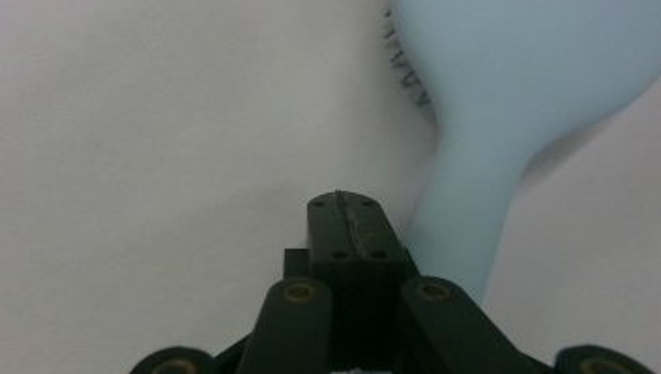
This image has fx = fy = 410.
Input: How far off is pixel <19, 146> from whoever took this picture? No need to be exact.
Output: 5 inches
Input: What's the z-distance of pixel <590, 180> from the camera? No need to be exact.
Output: 5 inches
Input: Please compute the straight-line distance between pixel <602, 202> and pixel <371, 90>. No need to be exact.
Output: 3 inches
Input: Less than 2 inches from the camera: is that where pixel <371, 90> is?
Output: nope
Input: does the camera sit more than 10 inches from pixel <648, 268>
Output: nope
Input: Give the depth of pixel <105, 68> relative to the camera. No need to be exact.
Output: 5 inches
